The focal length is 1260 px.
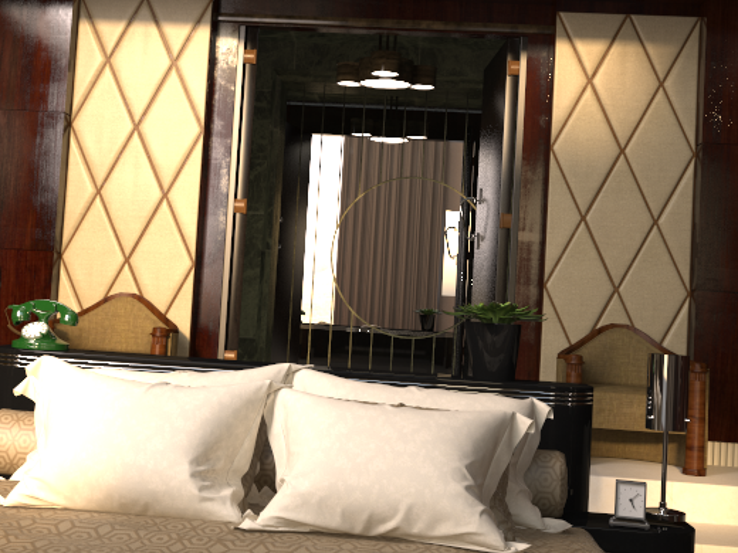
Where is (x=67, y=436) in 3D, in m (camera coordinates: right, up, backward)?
(-0.60, -0.32, -2.47)

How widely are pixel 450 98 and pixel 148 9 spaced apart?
7.80 feet

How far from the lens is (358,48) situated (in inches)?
277

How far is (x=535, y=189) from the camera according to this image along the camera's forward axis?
5538 mm

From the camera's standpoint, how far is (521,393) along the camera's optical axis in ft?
10.4

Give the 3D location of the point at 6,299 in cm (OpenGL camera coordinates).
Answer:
(-157, -10, -536)

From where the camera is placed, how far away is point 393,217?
24.1ft

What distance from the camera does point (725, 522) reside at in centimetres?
462

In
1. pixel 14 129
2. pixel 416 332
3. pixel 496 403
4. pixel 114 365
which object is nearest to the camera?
pixel 496 403

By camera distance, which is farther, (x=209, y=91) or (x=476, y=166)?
(x=476, y=166)

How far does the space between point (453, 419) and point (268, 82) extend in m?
4.78

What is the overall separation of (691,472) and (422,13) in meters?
2.25

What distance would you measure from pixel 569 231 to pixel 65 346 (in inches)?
106

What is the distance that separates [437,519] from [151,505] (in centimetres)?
55

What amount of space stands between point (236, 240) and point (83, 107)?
0.90 meters

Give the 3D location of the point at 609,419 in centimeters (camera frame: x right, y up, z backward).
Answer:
(91, -54, -492)

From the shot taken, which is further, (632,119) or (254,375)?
(632,119)

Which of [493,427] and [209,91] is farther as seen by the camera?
[209,91]

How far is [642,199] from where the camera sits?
5.39m

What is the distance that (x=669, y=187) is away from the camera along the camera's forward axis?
212 inches

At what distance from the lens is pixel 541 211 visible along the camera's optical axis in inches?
218

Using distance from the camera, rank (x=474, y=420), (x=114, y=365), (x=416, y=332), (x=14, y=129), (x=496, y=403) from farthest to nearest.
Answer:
1. (x=416, y=332)
2. (x=14, y=129)
3. (x=114, y=365)
4. (x=496, y=403)
5. (x=474, y=420)

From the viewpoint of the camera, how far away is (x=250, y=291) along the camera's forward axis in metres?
7.03
